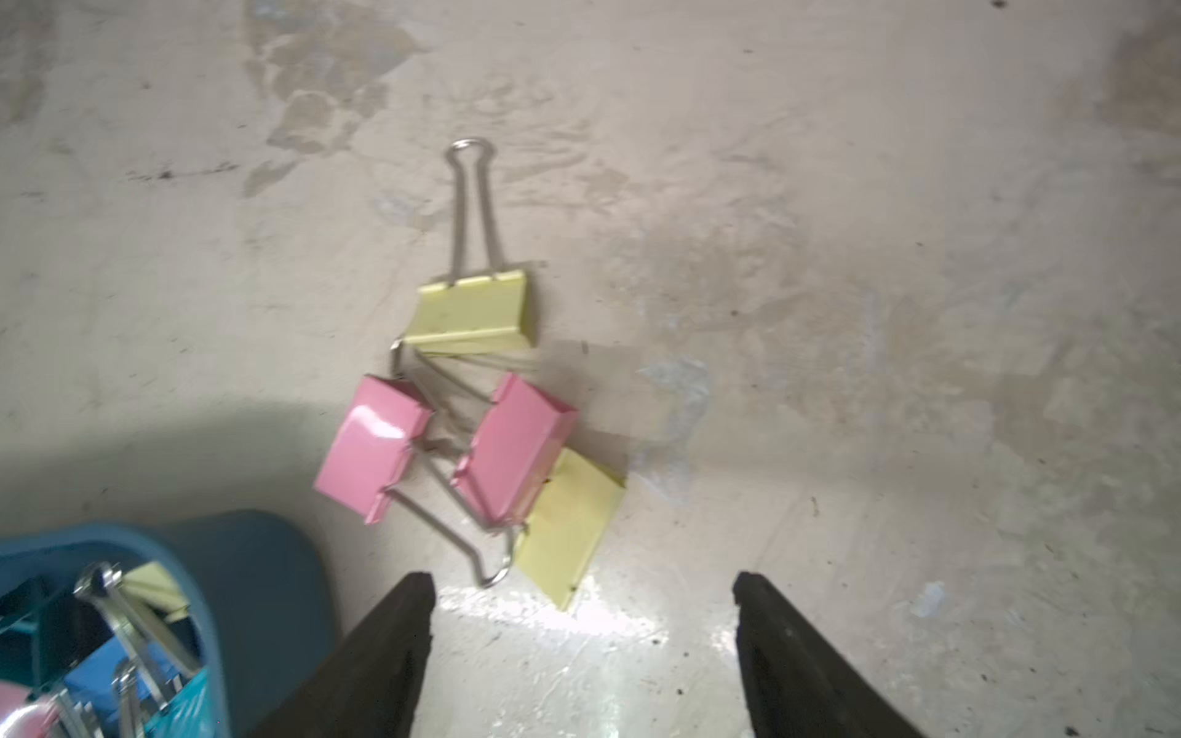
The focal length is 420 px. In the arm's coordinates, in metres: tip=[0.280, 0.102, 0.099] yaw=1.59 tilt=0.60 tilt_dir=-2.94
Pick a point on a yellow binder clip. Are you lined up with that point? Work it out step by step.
Yellow binder clip: at (473, 316)
Where the gripper would land if lowered vertically: (608, 529)
Gap right in the picture ≈ -0.057 m
Gap up in the picture ≈ 0.081 m
Picture right, in the arm's axes = (cos(yaw), sin(yaw)) = (cos(1.59), sin(1.59)) = (-0.019, 1.000)
Picture up, in the arm's axes = (-sin(yaw), cos(yaw)) = (-1.000, -0.019)
Move = gap right × picture right + gap up × picture up = -0.057 × (-0.019, 1.000) + 0.081 × (-1.000, -0.019) = (-0.080, -0.059) m
Goal = tip + move = (0.280, 0.102) + (-0.080, -0.059) = (0.200, 0.043) m
Length of the move = √((-0.080)² + (-0.059)²) = 0.099 m
Lined up (within 0.02 m)? 0.099 ≥ 0.02, so no
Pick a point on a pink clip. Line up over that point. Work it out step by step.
Pink clip: at (371, 452)
Where the gripper would land if lowered vertically: (608, 529)
Gap right in the picture ≈ -0.100 m
Gap up in the picture ≈ 0.027 m
Picture right, in the arm's axes = (cos(yaw), sin(yaw)) = (cos(1.59), sin(1.59)) = (-0.019, 1.000)
Picture up, in the arm's axes = (-sin(yaw), cos(yaw)) = (-1.000, -0.019)
Move = gap right × picture right + gap up × picture up = -0.100 × (-0.019, 1.000) + 0.027 × (-1.000, -0.019) = (-0.025, -0.101) m
Goal = tip + move = (0.280, 0.102) + (-0.025, -0.101) = (0.255, 0.001) m
Length of the move = √((-0.025)² + (-0.101)²) = 0.104 m
Lined up to begin with (within 0.02 m)? 0.104 ≥ 0.02, so no
